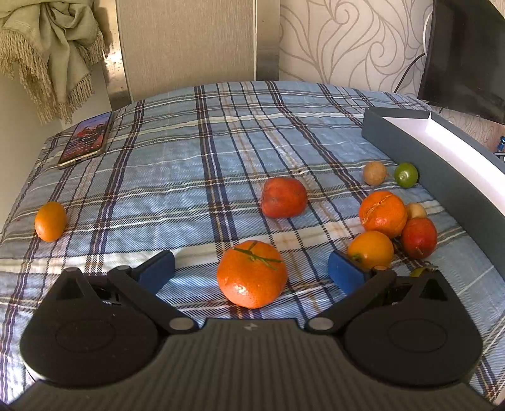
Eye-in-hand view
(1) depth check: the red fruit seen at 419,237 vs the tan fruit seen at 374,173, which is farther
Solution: The tan fruit
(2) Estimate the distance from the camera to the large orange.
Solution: 4.5 in
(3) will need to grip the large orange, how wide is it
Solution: 1.5 in
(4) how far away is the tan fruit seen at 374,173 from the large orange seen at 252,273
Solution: 6.2 in
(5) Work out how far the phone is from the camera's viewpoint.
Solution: 11.5 in
